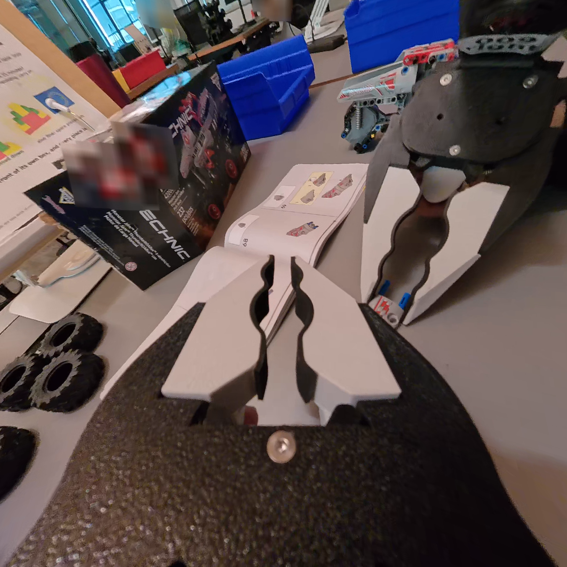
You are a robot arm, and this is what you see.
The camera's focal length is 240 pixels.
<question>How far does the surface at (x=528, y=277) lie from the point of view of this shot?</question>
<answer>about 17.3 cm</answer>
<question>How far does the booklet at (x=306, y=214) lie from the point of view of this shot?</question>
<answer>about 28.7 cm</answer>
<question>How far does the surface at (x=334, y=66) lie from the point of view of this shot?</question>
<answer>about 64.0 cm</answer>
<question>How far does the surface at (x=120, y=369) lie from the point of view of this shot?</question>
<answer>about 23.4 cm</answer>
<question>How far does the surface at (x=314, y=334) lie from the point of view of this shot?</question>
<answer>about 8.2 cm</answer>
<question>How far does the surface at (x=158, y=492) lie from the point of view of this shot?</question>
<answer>about 4.4 cm</answer>
